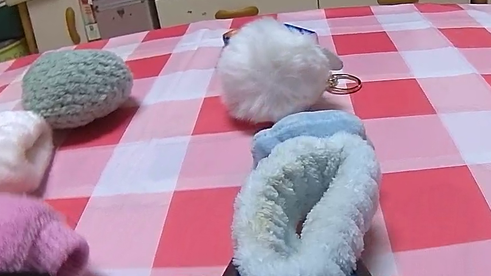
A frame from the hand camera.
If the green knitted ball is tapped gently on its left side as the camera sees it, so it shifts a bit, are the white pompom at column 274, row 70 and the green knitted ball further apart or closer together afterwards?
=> closer together
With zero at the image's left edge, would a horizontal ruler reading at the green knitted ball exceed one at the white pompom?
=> no
